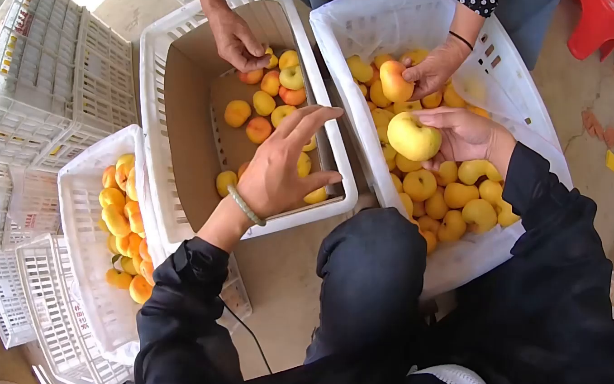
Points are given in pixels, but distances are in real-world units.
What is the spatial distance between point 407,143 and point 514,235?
251 millimetres

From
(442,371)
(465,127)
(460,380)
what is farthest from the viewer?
(465,127)

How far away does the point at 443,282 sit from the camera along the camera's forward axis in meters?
0.36

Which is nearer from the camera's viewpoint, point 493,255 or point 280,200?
point 280,200

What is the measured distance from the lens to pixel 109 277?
58.3 cm

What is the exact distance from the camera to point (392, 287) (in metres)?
0.26

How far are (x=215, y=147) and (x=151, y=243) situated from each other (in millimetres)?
359

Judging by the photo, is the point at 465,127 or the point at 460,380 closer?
the point at 460,380

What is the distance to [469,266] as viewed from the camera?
355 millimetres

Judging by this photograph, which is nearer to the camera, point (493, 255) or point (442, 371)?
point (442, 371)

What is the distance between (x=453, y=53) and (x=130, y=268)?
0.89 m

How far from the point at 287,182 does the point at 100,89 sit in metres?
0.76

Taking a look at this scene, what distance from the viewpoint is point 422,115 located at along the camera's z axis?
0.32m

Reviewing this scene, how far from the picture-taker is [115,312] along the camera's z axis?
1.914 ft

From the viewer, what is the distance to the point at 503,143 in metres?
0.28

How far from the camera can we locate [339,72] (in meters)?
0.40

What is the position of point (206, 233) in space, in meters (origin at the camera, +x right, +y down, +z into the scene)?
(-0.111, 0.047, 0.292)

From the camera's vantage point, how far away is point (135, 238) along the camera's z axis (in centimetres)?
57.1

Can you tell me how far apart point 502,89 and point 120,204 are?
85.6 centimetres

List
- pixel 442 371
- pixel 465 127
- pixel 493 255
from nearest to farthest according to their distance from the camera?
pixel 442 371, pixel 465 127, pixel 493 255

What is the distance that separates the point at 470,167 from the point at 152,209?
616mm

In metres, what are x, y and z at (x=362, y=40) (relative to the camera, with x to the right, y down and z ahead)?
(0.116, -0.311, 0.506)

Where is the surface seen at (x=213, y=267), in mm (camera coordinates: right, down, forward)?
(-102, 84, 285)
